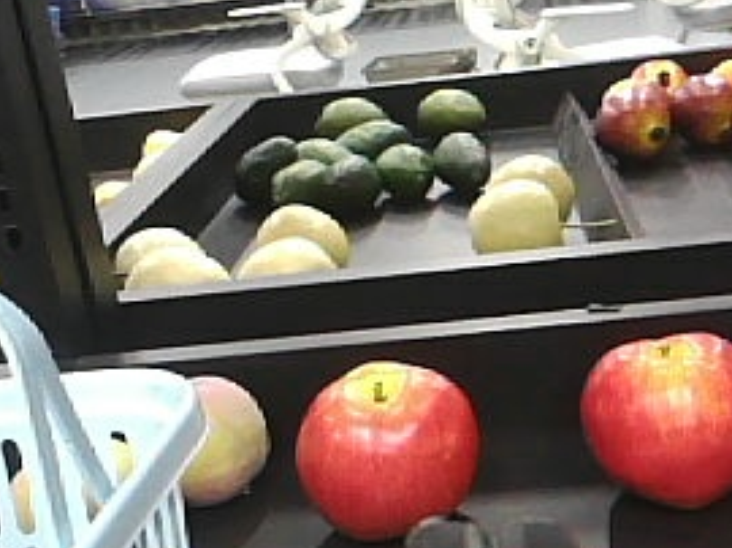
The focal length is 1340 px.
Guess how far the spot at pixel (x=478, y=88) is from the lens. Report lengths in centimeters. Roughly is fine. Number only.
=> 159
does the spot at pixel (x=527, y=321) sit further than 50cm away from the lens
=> yes
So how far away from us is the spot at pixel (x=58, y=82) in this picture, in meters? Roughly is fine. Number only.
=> 0.90
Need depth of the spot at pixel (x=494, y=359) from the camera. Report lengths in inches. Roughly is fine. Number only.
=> 32
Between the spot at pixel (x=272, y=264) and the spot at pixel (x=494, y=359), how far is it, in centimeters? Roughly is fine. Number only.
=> 25
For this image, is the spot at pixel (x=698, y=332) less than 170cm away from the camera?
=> yes
